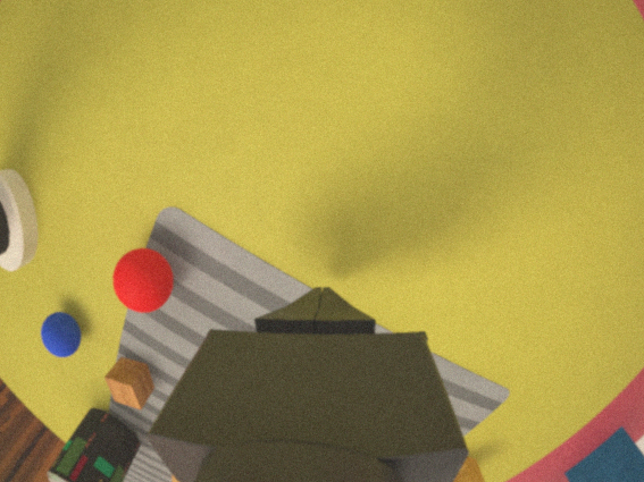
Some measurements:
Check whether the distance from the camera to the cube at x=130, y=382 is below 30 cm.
Yep.
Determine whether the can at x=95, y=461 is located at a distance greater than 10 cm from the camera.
Yep.
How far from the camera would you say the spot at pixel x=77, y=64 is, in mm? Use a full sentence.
The depth of the spot at pixel x=77, y=64 is 138 mm.
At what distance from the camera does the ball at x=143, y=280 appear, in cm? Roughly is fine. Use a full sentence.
The ball at x=143, y=280 lies at roughly 15 cm from the camera.
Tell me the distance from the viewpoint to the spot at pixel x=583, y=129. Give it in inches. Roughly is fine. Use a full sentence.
The spot at pixel x=583, y=129 has a depth from the camera of 6 in.
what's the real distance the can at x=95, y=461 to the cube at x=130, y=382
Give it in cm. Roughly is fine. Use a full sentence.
The distance of the can at x=95, y=461 from the cube at x=130, y=382 is about 12 cm.
